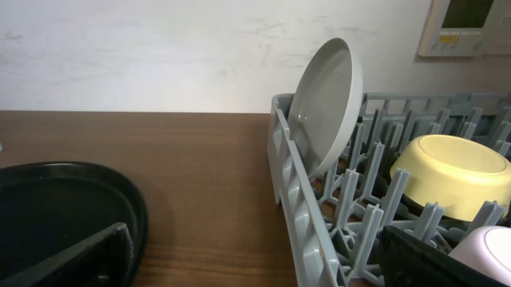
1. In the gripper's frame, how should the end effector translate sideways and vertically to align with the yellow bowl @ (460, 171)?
205 mm to the right, then 61 mm down
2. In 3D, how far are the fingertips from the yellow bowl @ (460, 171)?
262 mm
